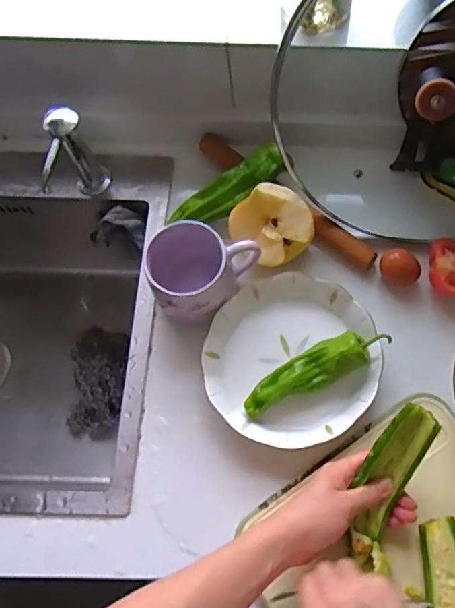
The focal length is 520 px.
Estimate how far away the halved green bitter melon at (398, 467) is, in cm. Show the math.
Edge pixels: (414, 402), (356, 562)
Physical span ≈ 16.3 cm
Apparent span = √((414 - 356)² + (562 - 402)²) = 170 px
Distance = focal length · physical span / apparent span = 520 · 16.3 / 170 = 49.9 cm
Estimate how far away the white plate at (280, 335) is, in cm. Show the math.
Edge pixels: (200, 360), (384, 360)
Physical span ≈ 20.4 cm
Apparent span = 384 - 200 = 184 px
Distance = focal length · physical span / apparent span = 520 · 20.4 / 184 = 57.7 cm
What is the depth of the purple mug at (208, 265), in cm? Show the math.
Edge pixels: (143, 255), (259, 254)
Physical span ≈ 13.1 cm
Apparent span = √((259 - 143)² + (255 - 254)²) = 116 px
Distance = focal length · physical span / apparent span = 520 · 13.1 / 116 = 58.7 cm
